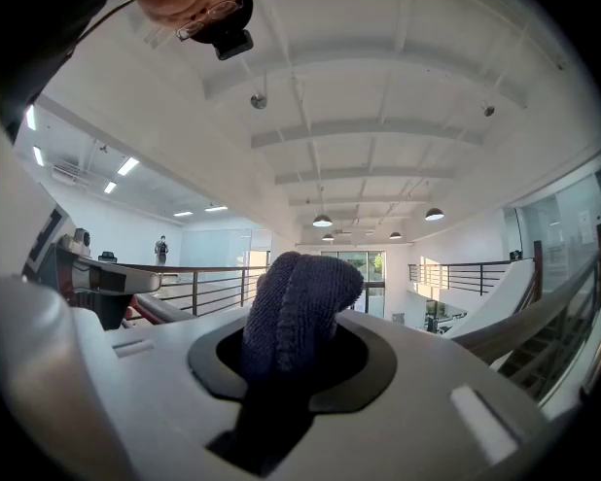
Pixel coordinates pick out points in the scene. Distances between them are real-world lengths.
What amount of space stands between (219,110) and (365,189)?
14.351 ft

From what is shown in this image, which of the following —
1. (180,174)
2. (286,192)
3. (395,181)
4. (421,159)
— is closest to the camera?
(180,174)

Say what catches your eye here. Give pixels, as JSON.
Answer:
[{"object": "folded cloth", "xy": [299, 303]}, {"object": "handrail", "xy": [542, 316]}]

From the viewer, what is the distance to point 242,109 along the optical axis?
6.309 feet

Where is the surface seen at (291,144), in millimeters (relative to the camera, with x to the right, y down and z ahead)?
(-189, -2029, 2775)

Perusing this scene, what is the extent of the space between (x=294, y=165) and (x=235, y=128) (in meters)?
1.624

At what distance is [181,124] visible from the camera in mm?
1260

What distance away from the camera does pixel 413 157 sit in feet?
9.315

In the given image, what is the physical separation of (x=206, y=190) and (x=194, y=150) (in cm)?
61.3

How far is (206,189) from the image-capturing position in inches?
74.80

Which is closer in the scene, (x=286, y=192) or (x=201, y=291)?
(x=201, y=291)

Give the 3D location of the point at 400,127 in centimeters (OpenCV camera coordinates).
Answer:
(187.4, -209.0, 203.5)

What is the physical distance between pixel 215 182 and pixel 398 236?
624.9cm

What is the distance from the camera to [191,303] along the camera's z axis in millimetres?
1717

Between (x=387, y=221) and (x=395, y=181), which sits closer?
(x=395, y=181)

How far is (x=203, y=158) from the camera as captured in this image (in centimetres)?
175.6

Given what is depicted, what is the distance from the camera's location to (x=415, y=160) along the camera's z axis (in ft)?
9.562

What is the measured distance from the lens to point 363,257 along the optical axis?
6.726m
